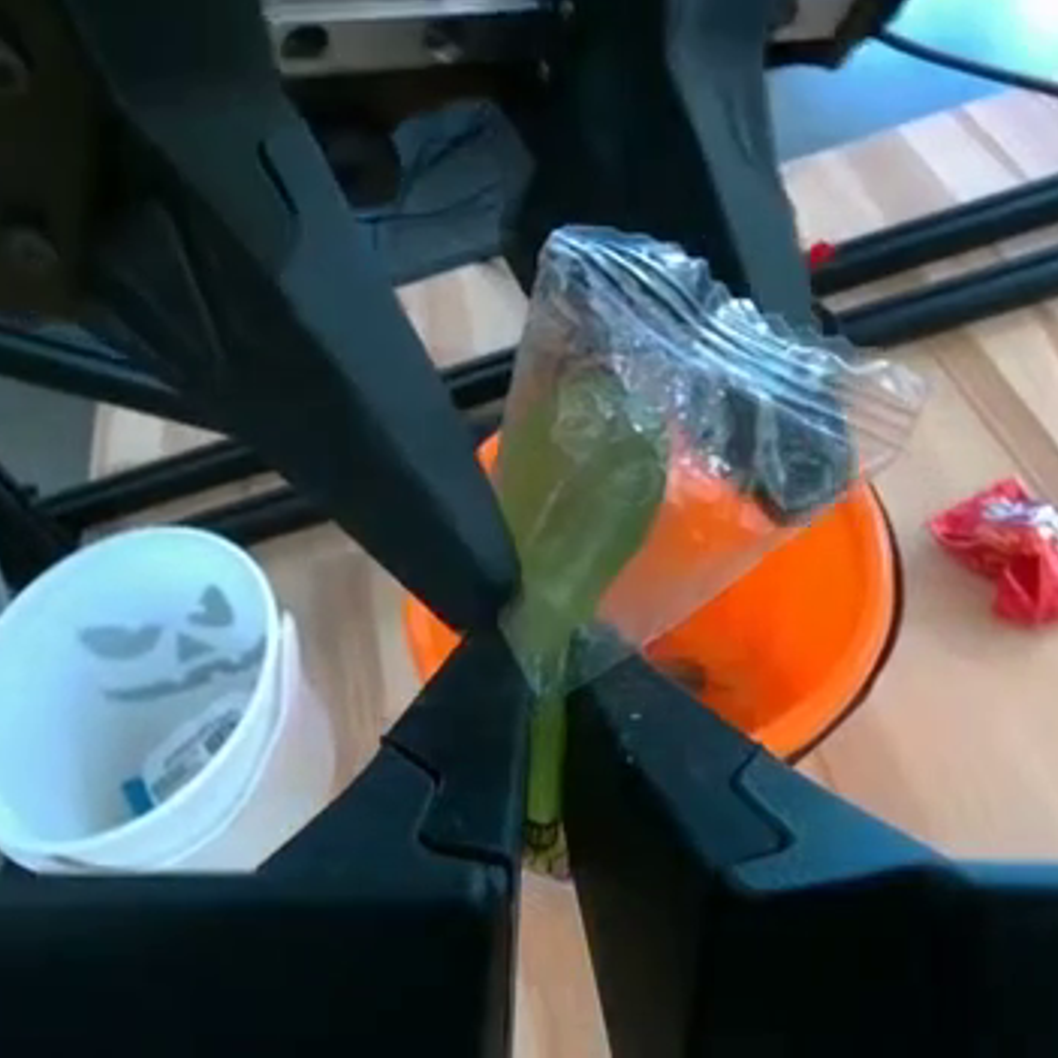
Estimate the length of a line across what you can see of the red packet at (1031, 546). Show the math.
True size ≈ 5.2 cm
Edges: (993, 603), (1057, 509)
Apparent size = √((1057 - 993)² + (603 - 509)²) = 114 px
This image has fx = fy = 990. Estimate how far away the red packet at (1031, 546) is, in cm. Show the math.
Depth = focal length × true size / apparent size = 990 × 5.2 / 114 = 45.2 cm
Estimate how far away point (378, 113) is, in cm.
14.1
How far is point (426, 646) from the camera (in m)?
0.339
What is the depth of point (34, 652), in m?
0.444
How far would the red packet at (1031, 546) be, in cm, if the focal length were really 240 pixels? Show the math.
Depth = focal length × true size / apparent size = 240 × 5.2 / 114 = 10.9 cm
